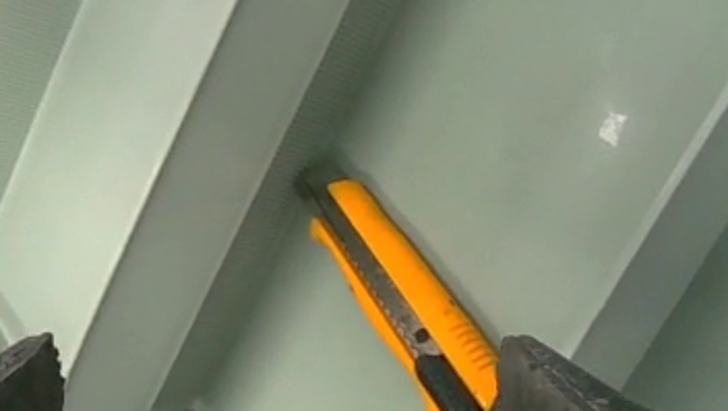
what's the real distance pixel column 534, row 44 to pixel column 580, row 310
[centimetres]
Approximately 9.6 cm.

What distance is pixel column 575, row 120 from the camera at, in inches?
12.1 in.

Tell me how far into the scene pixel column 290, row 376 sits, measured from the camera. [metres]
The camera is 0.373 m from pixel column 290, row 376.

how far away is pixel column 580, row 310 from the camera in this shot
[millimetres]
296 mm, roughly.

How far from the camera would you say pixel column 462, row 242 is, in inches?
The depth is 12.9 in.

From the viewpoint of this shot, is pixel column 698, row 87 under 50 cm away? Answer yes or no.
Yes.

